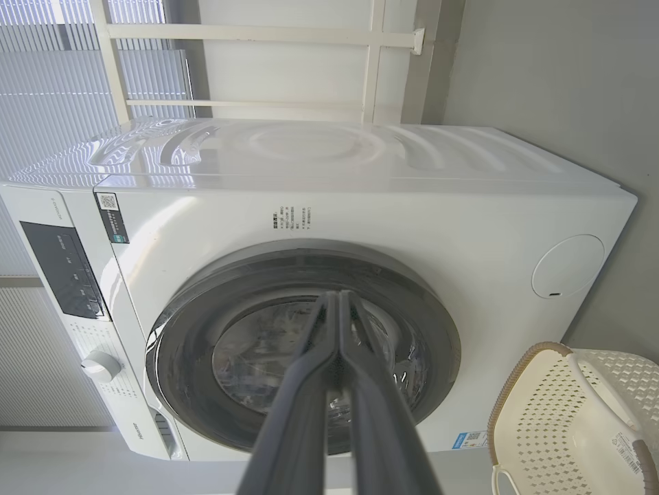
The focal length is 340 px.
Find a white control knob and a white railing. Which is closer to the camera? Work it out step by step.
White control knob: at (100, 366), depth ≈ 49.9 cm
White railing: at (372, 38), depth ≈ 97.0 cm
Compare the depths: 49.9 < 97.0
Closer to the camera: white control knob
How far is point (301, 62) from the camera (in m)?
1.015
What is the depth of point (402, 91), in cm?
107.3
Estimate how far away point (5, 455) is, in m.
1.632
